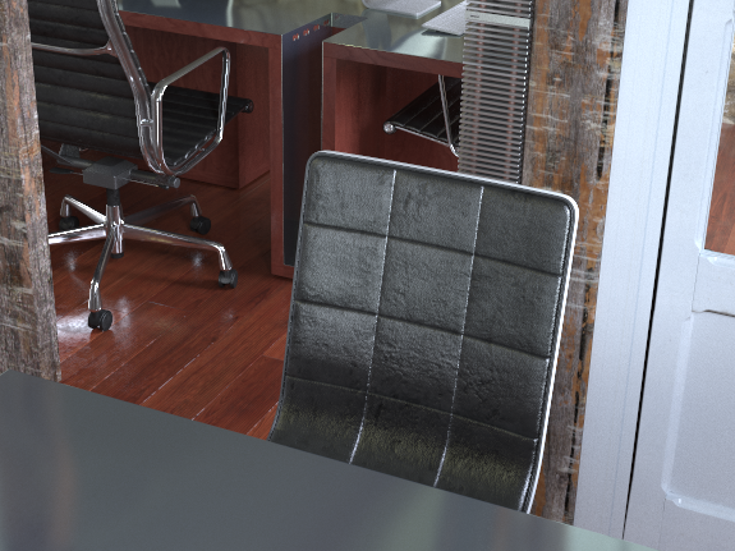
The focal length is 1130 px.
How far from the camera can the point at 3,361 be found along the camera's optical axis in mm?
2825

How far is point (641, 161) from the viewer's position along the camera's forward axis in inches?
72.5

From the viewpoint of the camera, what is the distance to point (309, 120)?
3.29 m

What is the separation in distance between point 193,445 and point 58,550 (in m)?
0.23

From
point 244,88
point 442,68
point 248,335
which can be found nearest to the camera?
point 442,68

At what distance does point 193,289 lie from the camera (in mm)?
3297

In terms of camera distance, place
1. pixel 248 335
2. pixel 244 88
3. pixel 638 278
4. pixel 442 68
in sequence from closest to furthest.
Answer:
1. pixel 638 278
2. pixel 442 68
3. pixel 248 335
4. pixel 244 88

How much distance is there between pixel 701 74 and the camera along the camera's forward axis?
1.74 metres

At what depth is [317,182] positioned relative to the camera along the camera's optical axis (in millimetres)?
1736

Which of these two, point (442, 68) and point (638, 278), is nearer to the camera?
point (638, 278)

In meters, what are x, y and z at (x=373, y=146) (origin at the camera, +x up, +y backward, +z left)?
(0.38, -3.35, -0.02)

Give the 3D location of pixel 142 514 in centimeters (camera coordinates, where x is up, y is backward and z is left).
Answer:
(-28, -139, 26)

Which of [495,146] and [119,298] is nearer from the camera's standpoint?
[495,146]

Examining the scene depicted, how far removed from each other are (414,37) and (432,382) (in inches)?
60.6

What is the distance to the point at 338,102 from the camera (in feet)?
10.0

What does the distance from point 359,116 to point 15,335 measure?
3.55 ft

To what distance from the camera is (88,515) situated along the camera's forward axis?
4.54 feet

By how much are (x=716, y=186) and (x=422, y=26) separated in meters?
1.46

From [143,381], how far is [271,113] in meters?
0.81

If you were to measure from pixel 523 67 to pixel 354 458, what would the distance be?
690 millimetres

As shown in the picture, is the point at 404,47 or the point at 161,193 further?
the point at 161,193

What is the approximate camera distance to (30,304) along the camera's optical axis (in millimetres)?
2709

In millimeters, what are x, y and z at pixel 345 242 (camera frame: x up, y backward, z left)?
(51, -1742, 33)
